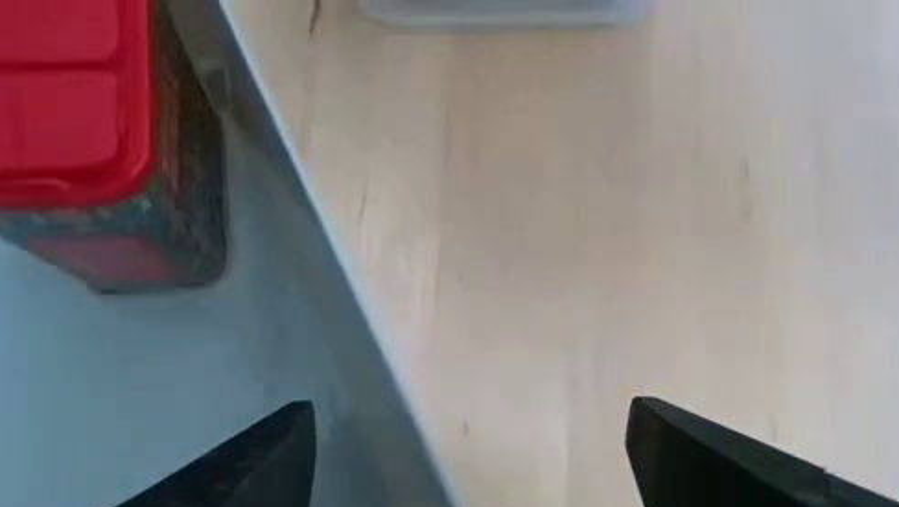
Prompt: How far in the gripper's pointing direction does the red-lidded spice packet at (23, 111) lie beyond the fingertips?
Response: approximately 3.0 cm

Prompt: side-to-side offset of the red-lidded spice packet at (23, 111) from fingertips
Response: left by 8.7 cm

